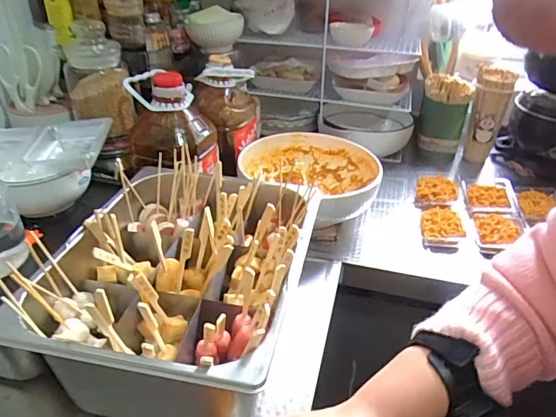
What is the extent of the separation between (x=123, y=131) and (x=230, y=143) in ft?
0.592

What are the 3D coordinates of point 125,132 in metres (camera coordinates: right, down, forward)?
(-0.254, -0.126, 0.743)

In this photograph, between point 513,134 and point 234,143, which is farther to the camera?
point 513,134

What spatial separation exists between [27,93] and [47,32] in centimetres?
10.6

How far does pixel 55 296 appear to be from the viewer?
0.462 meters

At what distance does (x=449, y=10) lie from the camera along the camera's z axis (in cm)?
94.1

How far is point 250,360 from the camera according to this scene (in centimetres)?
36.6

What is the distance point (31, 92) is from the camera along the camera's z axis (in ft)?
2.402

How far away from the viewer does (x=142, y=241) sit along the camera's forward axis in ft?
1.912

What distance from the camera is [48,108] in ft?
2.461

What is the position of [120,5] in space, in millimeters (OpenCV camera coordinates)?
(-259, -333, 730)

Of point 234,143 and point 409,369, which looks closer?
point 409,369

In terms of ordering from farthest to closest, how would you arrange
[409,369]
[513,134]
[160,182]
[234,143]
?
[513,134] > [234,143] > [160,182] > [409,369]

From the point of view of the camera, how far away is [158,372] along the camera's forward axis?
1.201ft

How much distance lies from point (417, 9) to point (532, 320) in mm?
883

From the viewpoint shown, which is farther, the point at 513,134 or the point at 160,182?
the point at 513,134

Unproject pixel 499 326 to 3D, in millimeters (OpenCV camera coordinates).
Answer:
(161, 86, 311)

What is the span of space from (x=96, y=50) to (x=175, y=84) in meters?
0.144

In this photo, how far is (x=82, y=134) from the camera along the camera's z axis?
622 millimetres

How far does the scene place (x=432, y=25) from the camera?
1008mm

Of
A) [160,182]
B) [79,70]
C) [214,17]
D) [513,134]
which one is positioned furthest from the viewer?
[513,134]

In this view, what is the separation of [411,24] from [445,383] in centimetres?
92.6

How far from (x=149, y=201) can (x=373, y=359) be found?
1.707 feet
